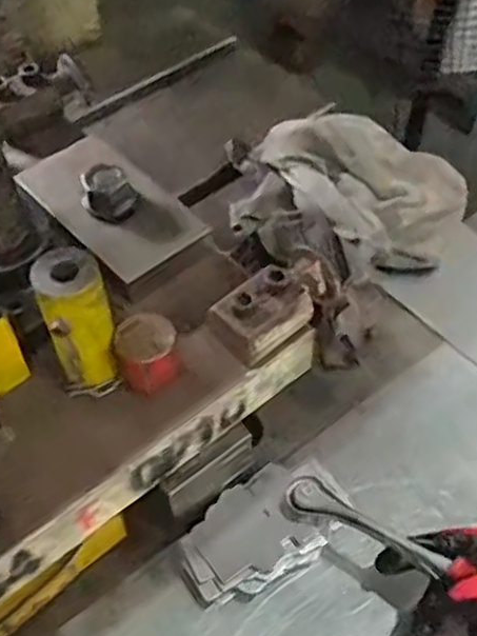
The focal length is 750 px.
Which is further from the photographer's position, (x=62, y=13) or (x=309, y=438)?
(x=62, y=13)

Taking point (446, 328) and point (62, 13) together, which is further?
point (62, 13)

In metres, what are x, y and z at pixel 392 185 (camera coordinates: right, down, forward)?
(0.155, -0.132, 0.766)

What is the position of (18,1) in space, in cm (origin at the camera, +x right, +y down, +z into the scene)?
(-25.2, -36.2, 89.3)

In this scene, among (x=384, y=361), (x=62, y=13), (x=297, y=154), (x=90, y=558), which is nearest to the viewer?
(x=90, y=558)

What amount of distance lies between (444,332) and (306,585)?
27.4cm

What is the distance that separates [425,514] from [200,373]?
0.215 m

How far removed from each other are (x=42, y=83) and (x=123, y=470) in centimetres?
37.6

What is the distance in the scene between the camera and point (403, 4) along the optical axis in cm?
237.6

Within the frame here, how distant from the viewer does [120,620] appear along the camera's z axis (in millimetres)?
533

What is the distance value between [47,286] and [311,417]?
0.916ft

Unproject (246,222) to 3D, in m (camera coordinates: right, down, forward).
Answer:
(0.008, -0.093, 0.749)

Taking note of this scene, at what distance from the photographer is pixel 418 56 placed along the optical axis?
2.453 metres

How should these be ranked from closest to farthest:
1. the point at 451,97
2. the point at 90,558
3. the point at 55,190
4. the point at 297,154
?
the point at 90,558 → the point at 55,190 → the point at 297,154 → the point at 451,97

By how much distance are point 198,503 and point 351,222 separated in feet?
1.002

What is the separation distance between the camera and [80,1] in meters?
0.959

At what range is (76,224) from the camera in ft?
1.869

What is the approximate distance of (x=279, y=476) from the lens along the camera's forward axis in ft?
1.872

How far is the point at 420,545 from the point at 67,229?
13.34 inches

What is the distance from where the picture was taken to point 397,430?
63.0 centimetres

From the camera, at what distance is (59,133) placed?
746 mm

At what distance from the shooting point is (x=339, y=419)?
2.084 ft

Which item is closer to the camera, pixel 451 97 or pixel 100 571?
pixel 100 571
